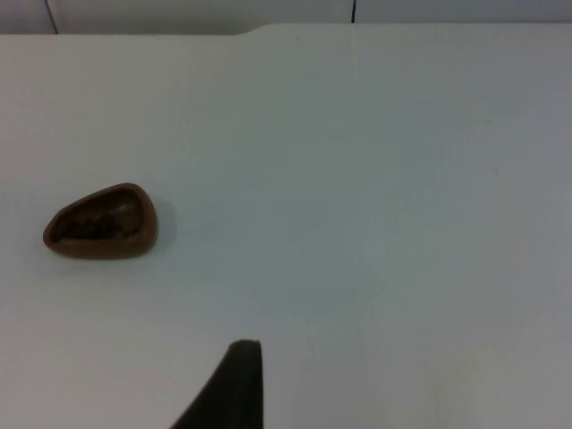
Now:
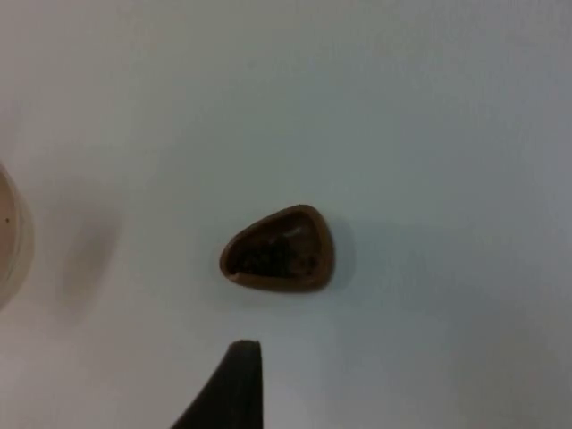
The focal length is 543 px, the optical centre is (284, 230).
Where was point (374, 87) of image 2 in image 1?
[192, 106]
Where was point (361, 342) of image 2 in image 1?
[180, 290]
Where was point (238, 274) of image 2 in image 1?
[61, 241]
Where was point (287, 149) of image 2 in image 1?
[114, 149]
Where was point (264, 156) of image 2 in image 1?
[91, 155]
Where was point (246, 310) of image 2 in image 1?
[69, 275]
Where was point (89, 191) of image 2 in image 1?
out of view
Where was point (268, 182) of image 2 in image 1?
[95, 174]
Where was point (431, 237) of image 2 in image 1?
[240, 209]
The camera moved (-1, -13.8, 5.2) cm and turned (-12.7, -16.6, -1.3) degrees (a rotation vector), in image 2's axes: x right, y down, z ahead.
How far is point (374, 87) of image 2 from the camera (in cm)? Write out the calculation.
In image 1: (192, 106)
Lens distortion: small
With the camera's turn undone = (192, 106) rotated by (12.7, 16.6, 1.3) degrees = (355, -30)
Parallax in y = -30 - 87 = -117 px
Pixels from centre = -30 - 230 = -260 px
Depth = (focal length · move down - pixels from centre · move ahead) / parallax = (543 · (-13.8) - (-260) · 5.2) / (-117) = (-7493.4 - (-1352)) / (-117) = -6141.4 / (-117) = 52.5 cm
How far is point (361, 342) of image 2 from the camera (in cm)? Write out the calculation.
In image 1: (180, 290)
Lens distortion: small
With the camera's turn undone = (180, 290) rotated by (12.7, 16.6, 1.3) degrees = (339, 168)
Parallax in y = 168 - 342 = -174 px
Pixels from centre = 168 - 230 = -62 px
Depth = (focal length · move down - pixels from centre · move ahead) / parallax = (543 · (-13.8) - (-62) · 5.2) / (-174) = (-7493.4 - (-322.4)) / (-174) = -7171 / (-174) = 41.2 cm
